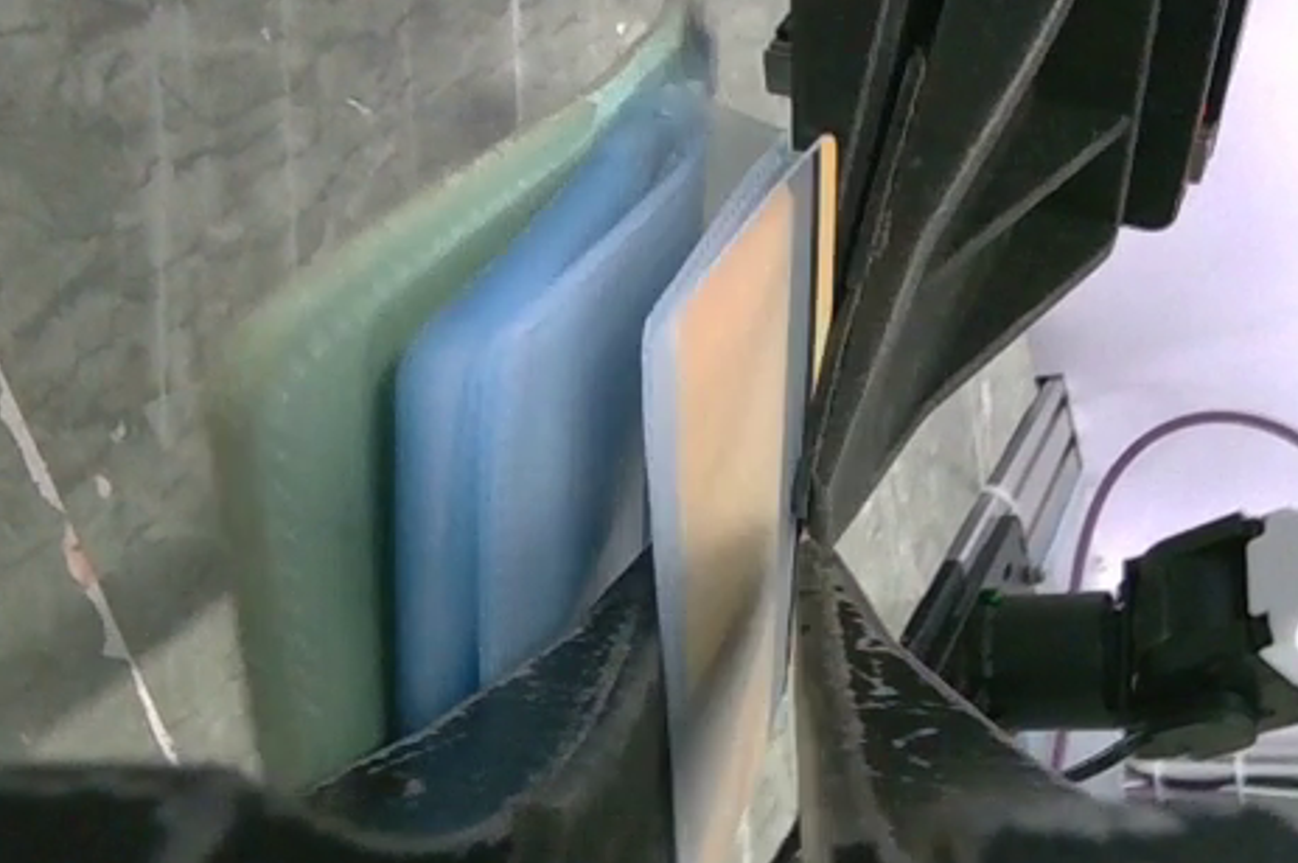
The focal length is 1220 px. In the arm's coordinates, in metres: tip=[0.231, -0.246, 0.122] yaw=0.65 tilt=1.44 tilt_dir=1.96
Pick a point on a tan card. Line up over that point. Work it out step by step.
Tan card: pixel (733, 441)
Spot straight below the gripper: (146, 636)
Error right in the picture ≈ -0.024 m (as if seen from straight overhead; perspective puts the point's pixel right of the landing spot)
Error up in the picture ≈ 0.005 m
Picture right, in the arm's axes = (cos(yaw), sin(yaw)) = (cos(0.65), sin(0.65)) = (0.796, 0.605)
Picture up, in the arm's axes = (-sin(yaw), cos(yaw)) = (-0.605, 0.796)
Move = error right × picture right + error up × picture up = -0.024 × (0.796, 0.605) + 0.005 × (-0.605, 0.796) = (-0.022, -0.011) m
New position = tip + move = (0.231, -0.246) + (-0.022, -0.011) = (0.209, -0.257) m
Distance to move = √((-0.022)² + (-0.011)²) = 0.025 m
Already lined up (within 0.02 m)? 0.025 ≥ 0.02, so no
